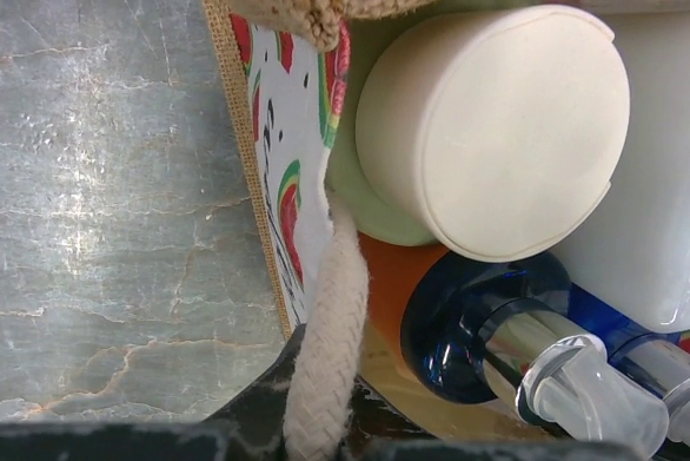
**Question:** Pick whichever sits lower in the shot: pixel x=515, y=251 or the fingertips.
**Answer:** the fingertips

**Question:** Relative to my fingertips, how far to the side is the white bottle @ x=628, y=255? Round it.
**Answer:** 3 inches to the right

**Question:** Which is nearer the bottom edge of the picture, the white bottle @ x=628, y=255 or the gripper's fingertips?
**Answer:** the gripper's fingertips

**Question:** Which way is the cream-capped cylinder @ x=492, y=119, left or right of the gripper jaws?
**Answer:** right

